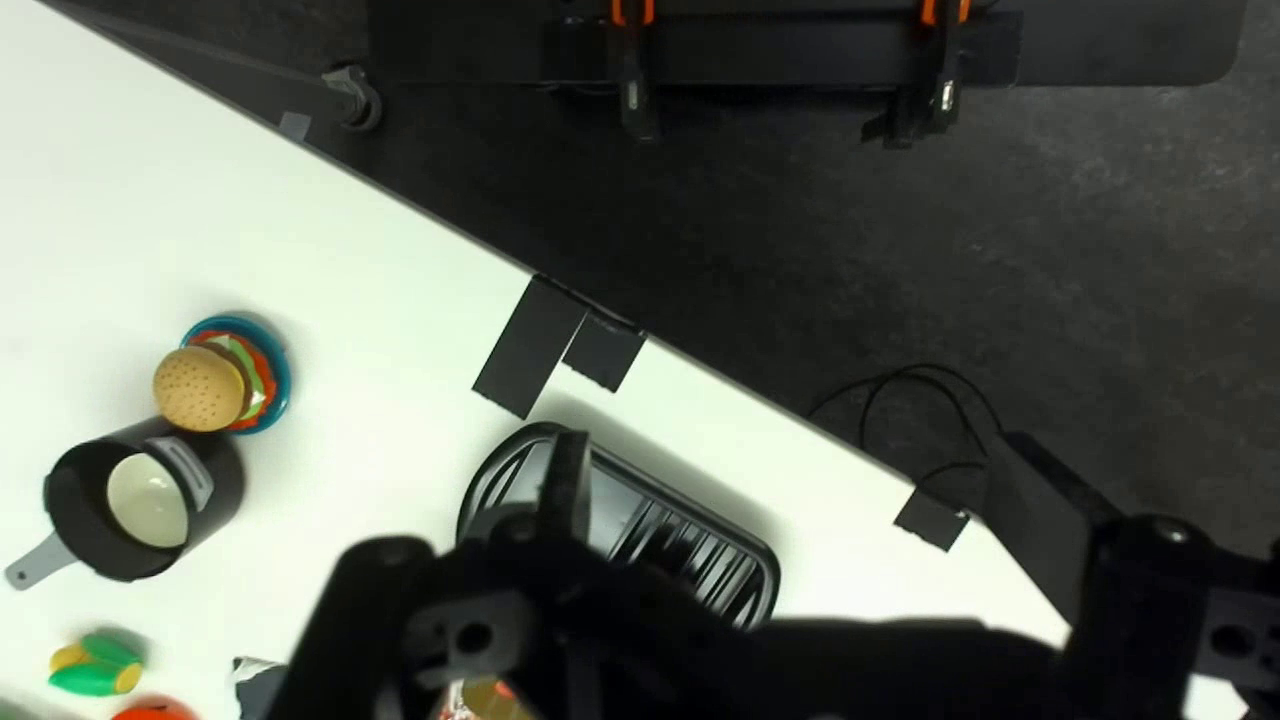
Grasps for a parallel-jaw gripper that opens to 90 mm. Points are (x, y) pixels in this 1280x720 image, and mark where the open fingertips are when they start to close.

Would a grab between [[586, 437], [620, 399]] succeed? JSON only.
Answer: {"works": false, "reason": "misses"}

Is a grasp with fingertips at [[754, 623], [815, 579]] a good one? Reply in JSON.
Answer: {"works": false, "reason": "slips"}

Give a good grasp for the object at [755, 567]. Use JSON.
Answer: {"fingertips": [[681, 530], [729, 494]]}

